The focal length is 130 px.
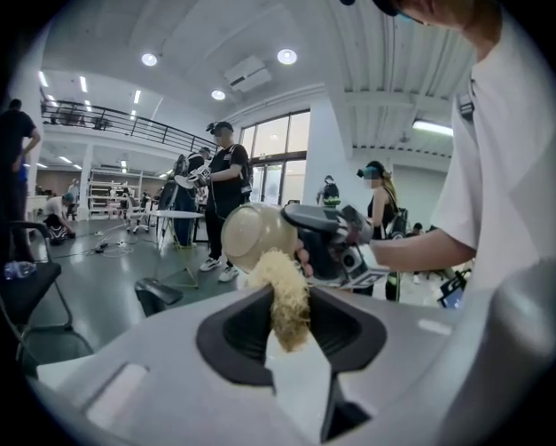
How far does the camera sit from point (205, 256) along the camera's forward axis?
1.908 meters

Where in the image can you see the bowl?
(254, 237)

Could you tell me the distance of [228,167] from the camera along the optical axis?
127.6 centimetres

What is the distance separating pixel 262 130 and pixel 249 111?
100.1 centimetres

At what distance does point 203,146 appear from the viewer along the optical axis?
5586 mm

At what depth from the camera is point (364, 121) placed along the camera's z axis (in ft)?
6.479

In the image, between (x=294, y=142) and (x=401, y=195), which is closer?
(x=401, y=195)

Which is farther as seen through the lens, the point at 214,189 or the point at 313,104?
the point at 313,104

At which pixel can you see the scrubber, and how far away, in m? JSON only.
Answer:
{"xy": [285, 292], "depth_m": 0.094}

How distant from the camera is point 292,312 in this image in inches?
3.49

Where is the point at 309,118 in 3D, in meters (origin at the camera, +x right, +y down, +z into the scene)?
(1.106, -3.864, 4.104)

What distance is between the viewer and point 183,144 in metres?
4.799

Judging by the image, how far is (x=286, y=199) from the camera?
4.781m

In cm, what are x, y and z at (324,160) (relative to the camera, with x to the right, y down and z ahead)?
(135.3, -185.8, 360.2)

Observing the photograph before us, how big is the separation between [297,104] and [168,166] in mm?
6042

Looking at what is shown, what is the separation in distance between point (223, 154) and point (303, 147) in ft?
12.706

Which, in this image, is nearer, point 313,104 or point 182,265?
point 182,265

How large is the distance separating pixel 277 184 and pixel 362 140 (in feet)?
10.474

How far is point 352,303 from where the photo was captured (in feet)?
0.214
